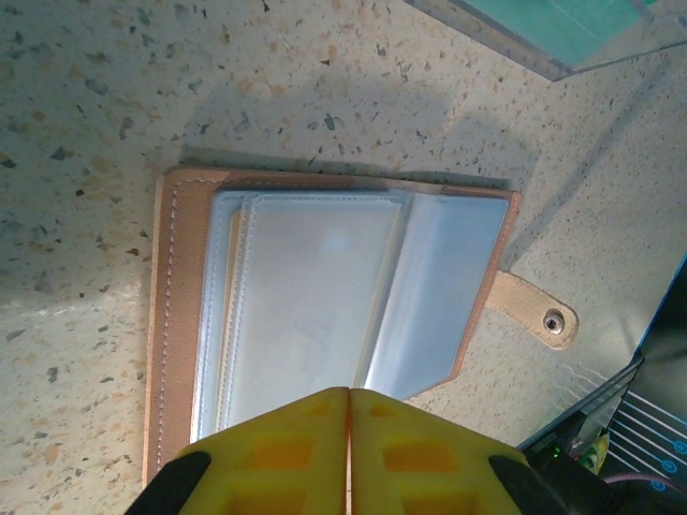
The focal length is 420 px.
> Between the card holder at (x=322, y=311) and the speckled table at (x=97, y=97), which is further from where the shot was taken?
the card holder
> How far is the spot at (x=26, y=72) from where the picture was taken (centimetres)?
7.6 centimetres
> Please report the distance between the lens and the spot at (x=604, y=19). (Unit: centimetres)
14.9 centimetres
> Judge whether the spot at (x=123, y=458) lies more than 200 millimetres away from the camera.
no
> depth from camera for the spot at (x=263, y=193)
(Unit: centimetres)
10.6 centimetres
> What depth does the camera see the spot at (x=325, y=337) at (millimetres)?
138 millimetres
